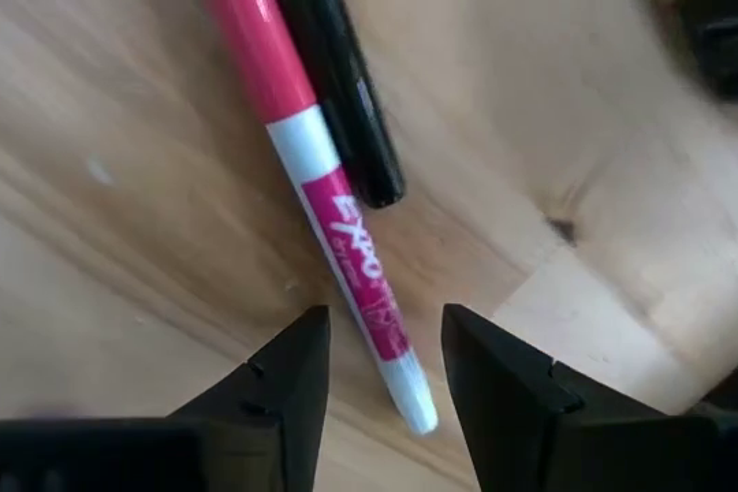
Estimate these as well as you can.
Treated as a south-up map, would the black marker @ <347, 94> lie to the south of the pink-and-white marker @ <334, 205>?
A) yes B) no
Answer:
A
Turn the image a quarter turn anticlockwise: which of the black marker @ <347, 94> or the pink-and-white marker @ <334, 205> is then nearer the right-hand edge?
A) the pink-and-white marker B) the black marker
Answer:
A
